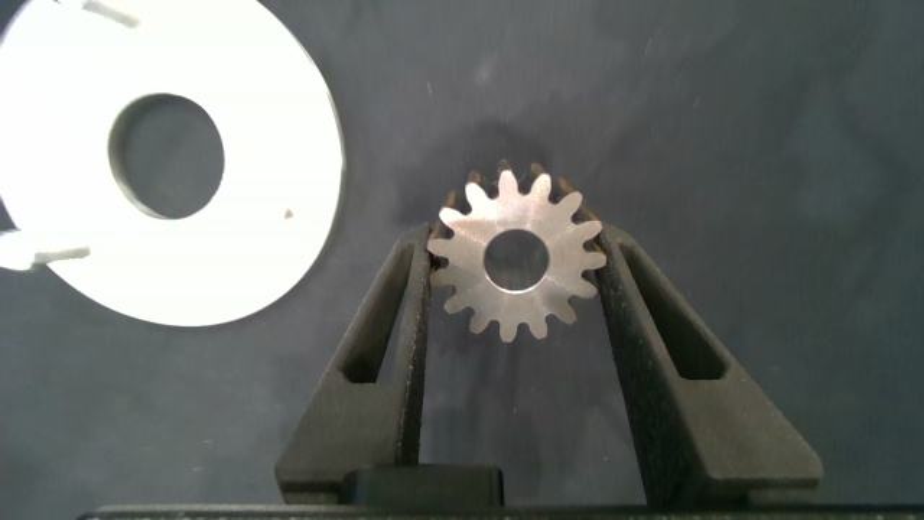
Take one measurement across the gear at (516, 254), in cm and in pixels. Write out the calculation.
Actual size ≈ 3.4 cm
Opposite edges: (472, 308), (564, 196)
Apparent size = √((564 − 472)² + (308 − 196)²) = 145 px
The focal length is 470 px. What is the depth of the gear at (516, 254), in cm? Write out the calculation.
Depth = focal length × actual size / apparent size = 470 × 3.4 / 145 = 11.0 cm
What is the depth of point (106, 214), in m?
0.19
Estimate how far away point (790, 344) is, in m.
0.19
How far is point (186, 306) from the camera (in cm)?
19.5
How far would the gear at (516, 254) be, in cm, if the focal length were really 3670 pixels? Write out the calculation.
Depth = focal length × actual size / apparent size = 3670 × 3.4 / 145 = 86.1 cm
